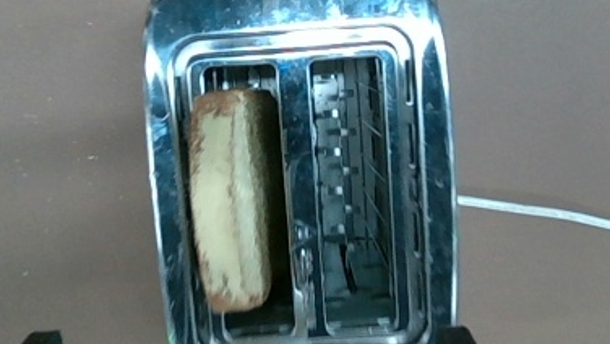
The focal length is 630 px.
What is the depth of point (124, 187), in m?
0.498
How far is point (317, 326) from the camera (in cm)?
32.2
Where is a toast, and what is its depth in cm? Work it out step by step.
Pixel: (236, 200)
Opposite edges: (229, 90), (244, 312)
Apparent size = sqrt((244 - 229)^2 + (312 - 90)^2) = 223 px
Physical size: about 10.2 cm
Distance from the camera = focal length * physical size / apparent size = 630 * 10.2 / 223 = 28.8 cm
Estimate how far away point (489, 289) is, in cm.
50.1
